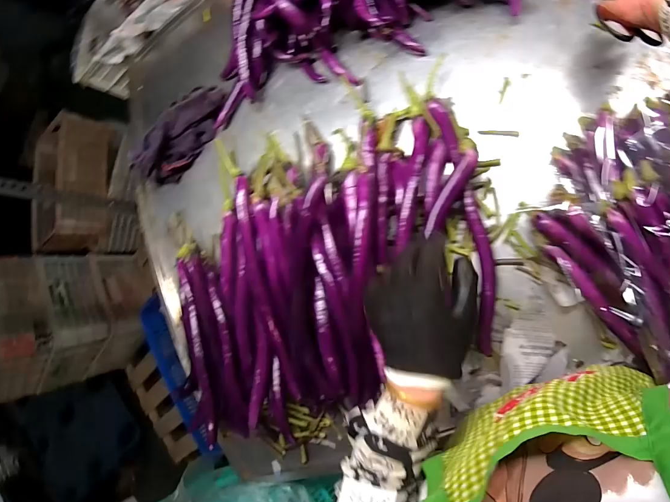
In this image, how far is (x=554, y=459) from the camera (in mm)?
199

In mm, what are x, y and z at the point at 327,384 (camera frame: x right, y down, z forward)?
(-15, 180, 484)

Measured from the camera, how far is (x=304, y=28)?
19.35 inches

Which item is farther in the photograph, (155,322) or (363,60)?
(155,322)

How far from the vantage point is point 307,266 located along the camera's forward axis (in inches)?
19.20

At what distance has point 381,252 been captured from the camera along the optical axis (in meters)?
0.494

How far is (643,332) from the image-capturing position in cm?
30.1

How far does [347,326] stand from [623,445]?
0.350m

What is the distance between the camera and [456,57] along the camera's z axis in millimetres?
488

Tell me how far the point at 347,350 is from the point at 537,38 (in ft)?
1.749

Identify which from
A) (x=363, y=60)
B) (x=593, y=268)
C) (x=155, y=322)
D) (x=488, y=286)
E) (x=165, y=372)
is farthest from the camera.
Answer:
(x=165, y=372)

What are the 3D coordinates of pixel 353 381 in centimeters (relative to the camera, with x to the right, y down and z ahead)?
(2.0, 17.0, 46.8)

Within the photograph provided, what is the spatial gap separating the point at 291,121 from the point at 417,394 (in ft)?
1.575

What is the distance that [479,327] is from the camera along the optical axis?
450 mm

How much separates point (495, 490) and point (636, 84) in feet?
1.845

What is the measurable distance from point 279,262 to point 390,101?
29.1cm

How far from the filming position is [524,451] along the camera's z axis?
218 mm

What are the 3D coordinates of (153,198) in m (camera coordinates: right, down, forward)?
(-0.406, -0.116, 0.748)

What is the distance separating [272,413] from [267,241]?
0.291m

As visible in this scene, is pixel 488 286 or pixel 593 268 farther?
pixel 488 286

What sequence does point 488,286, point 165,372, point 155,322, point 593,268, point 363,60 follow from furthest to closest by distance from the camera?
point 165,372 > point 155,322 > point 363,60 > point 488,286 > point 593,268

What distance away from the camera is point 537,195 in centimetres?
44.0

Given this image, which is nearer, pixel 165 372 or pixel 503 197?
pixel 503 197
